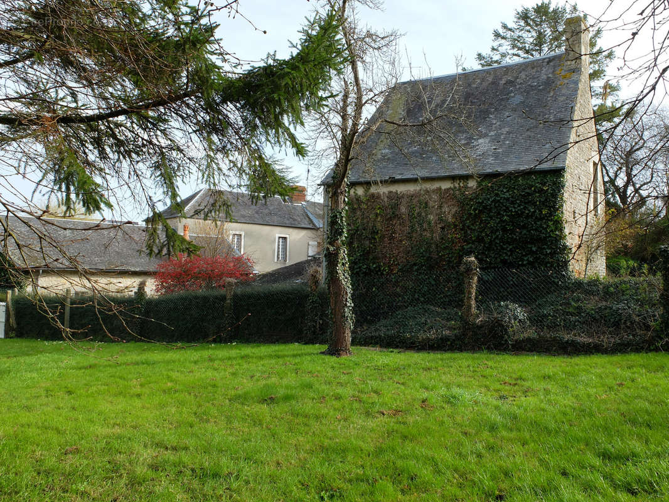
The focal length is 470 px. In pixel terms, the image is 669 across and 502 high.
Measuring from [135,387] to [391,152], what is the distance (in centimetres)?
1179

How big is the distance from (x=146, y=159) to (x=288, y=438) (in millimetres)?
3612

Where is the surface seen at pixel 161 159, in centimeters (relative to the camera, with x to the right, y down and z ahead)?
(-208, -111, 562)

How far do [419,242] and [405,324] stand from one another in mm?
3532

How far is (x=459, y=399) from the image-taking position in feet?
17.4

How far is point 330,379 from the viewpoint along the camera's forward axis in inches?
263

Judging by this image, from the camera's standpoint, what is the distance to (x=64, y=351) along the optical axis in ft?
40.1

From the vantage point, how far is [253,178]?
5.79 meters

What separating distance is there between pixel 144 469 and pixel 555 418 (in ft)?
12.2

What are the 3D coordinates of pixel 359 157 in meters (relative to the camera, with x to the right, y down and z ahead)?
(0.58, -2.12, 10.63)

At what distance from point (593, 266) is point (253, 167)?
13950 mm

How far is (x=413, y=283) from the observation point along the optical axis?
1373 cm

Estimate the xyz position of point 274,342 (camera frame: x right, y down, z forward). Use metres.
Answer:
(-1.66, 2.54, 12.96)

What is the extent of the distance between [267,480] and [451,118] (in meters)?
14.7

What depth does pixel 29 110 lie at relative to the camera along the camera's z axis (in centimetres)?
392

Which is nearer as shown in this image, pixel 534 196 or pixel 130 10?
pixel 130 10

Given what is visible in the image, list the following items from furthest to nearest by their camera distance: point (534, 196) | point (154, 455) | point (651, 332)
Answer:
1. point (534, 196)
2. point (651, 332)
3. point (154, 455)

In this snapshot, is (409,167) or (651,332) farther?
(409,167)

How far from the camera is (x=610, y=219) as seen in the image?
2.76 metres

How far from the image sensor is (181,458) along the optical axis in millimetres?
3895

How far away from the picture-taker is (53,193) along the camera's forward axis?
15.1ft

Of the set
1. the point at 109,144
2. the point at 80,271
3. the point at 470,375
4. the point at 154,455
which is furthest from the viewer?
the point at 470,375

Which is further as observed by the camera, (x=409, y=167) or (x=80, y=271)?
(x=409, y=167)
